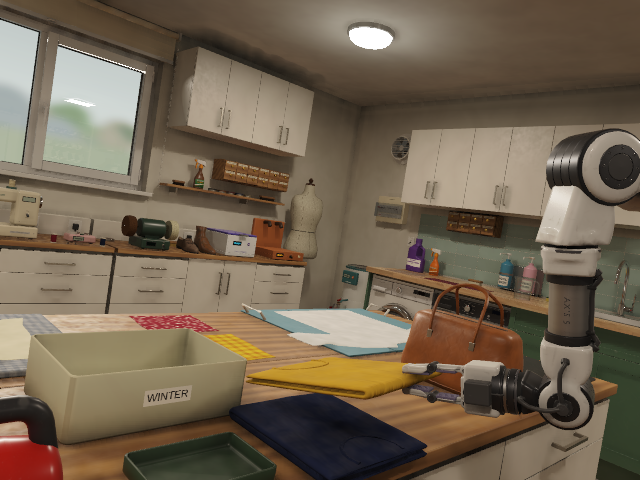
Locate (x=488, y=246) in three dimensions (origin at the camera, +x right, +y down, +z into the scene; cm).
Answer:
(134.6, 5.2, 403.2)

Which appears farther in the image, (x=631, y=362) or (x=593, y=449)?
(x=631, y=362)

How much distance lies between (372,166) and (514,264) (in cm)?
175.0

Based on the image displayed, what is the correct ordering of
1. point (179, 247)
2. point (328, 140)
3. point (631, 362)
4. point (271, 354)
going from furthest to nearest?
1. point (328, 140)
2. point (179, 247)
3. point (631, 362)
4. point (271, 354)

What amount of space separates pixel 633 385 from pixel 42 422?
3.043 meters

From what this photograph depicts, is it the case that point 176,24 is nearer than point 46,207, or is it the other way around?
point 46,207

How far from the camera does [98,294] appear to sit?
3.087 m

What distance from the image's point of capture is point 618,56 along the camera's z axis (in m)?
2.957

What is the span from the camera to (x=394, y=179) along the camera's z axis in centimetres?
478.2

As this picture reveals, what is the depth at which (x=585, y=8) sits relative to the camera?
2.456 metres

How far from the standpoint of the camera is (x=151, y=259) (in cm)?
328.8

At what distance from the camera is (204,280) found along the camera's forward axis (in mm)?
3577

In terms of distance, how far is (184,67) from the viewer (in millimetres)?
3676

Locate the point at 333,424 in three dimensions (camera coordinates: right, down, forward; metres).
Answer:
(0.023, 0.314, 0.858)

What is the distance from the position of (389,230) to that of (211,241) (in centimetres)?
176.0

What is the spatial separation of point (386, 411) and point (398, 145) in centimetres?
390.6

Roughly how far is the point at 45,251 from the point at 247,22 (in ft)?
6.265

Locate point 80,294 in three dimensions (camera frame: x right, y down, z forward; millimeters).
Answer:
(-1431, 326, 3015)

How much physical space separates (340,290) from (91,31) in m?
3.147

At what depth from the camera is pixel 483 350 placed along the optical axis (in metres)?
1.186

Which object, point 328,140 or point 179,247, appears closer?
point 179,247

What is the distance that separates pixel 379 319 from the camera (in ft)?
6.644

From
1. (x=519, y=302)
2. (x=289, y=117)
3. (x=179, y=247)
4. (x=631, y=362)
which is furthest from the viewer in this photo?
(x=289, y=117)
